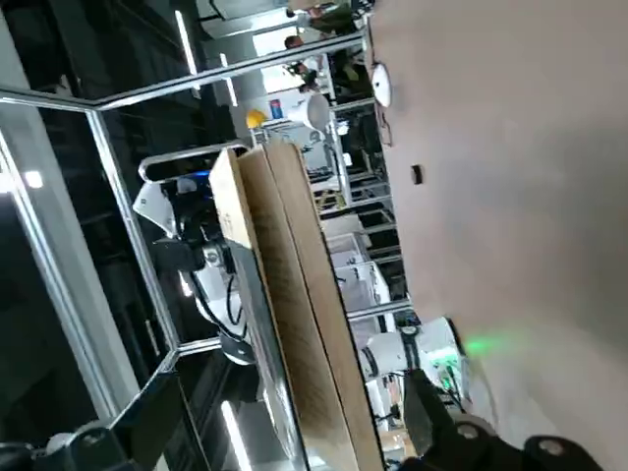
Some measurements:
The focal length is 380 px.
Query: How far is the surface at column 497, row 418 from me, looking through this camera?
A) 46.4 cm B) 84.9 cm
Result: B
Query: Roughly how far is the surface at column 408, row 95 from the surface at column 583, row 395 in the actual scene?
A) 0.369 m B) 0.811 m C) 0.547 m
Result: B
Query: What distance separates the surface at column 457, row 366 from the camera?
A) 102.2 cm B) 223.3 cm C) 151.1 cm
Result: A
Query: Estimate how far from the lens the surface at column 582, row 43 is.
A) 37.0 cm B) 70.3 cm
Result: A
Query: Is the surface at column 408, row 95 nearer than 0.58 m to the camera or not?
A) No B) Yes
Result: A
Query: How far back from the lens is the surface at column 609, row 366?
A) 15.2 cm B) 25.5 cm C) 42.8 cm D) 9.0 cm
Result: C
